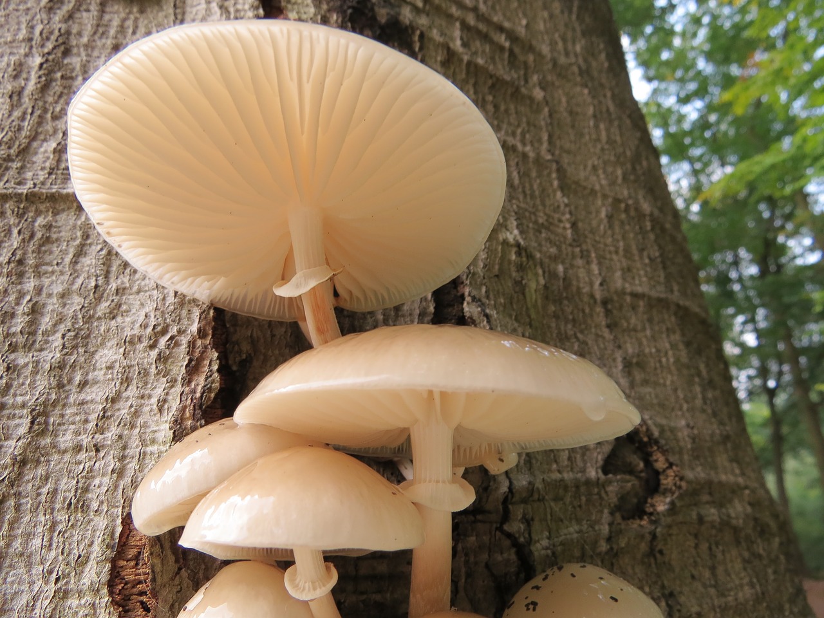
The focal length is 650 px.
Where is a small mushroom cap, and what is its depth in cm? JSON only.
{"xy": [276, 155], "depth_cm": 11.1}
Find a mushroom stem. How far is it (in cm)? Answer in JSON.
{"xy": [308, 261], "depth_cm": 12.1}
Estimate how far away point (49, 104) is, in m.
0.143
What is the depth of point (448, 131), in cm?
10.5
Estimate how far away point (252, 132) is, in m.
0.106
